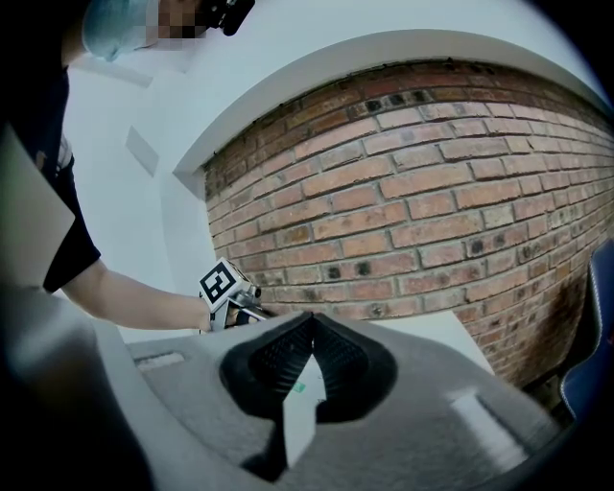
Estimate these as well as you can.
Q: Quick one: depth of the surface at column 375, row 214?
A: around 32.4cm
Q: If you measured from the camera, would the surface at column 341, row 148 or the surface at column 247, row 167 be closer?
A: the surface at column 341, row 148
Q: Check if the surface at column 300, row 156 is closer to camera than the surface at column 234, row 316. Yes or no?
A: no
Q: Depth of the surface at column 242, row 297 from the viewer?
A: around 21.0cm
Q: Give an estimate of the distance between the surface at column 341, row 148 and the surface at column 228, row 136.
A: around 40.0cm
Q: Quick one: depth of the surface at column 228, row 136?
A: around 40.8cm
Q: What's the spatial distance between the surface at column 247, row 167 and the surface at column 375, row 214?
A: around 45.0cm
